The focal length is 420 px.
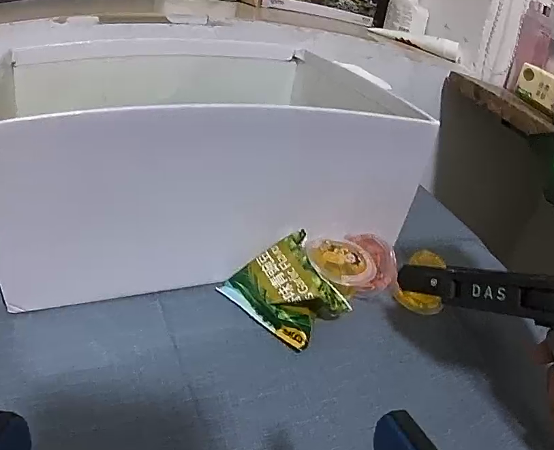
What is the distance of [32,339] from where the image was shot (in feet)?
0.636

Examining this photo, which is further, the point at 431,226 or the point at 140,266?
the point at 431,226

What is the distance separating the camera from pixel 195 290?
0.838ft

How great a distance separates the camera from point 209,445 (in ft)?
0.563

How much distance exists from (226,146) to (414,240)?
8.92 inches

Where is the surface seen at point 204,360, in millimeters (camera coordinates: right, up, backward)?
(-38, -72, -212)

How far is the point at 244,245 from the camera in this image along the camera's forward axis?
25.3cm

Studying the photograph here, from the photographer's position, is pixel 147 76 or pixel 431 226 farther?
pixel 431 226

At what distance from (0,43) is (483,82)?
794 mm

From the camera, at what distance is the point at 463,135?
81.8cm

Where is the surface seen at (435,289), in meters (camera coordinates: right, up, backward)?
(0.099, -0.036, -0.245)

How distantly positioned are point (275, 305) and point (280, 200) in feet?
0.199

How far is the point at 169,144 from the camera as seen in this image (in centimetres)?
18.8

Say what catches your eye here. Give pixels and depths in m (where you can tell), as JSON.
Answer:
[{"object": "yellow cup", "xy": [420, 301]}, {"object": "white box", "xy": [199, 202], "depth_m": 0.217}]

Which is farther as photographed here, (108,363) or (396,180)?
(396,180)

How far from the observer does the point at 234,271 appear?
10.39 inches

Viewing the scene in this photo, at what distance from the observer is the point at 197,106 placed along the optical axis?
185 mm

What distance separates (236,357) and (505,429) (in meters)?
0.178
